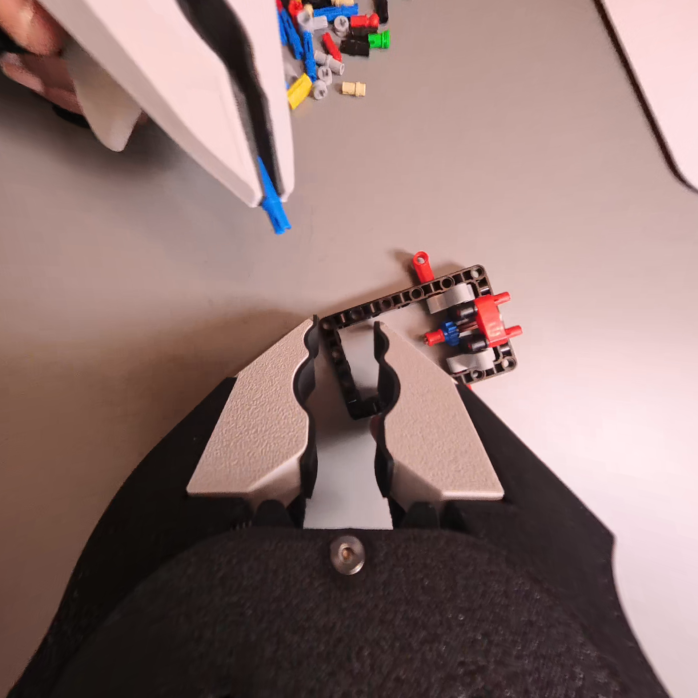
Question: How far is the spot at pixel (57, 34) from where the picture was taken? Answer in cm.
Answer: 7.5

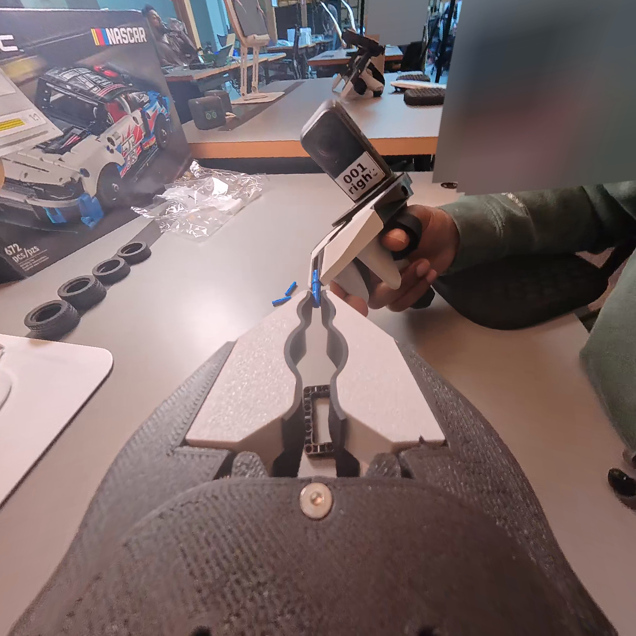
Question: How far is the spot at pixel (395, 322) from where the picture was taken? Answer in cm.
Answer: 29.2

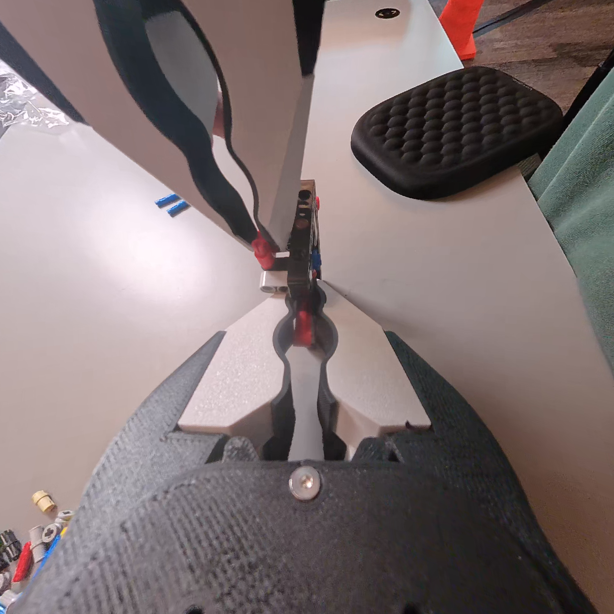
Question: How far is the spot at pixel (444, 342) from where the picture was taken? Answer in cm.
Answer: 16.8

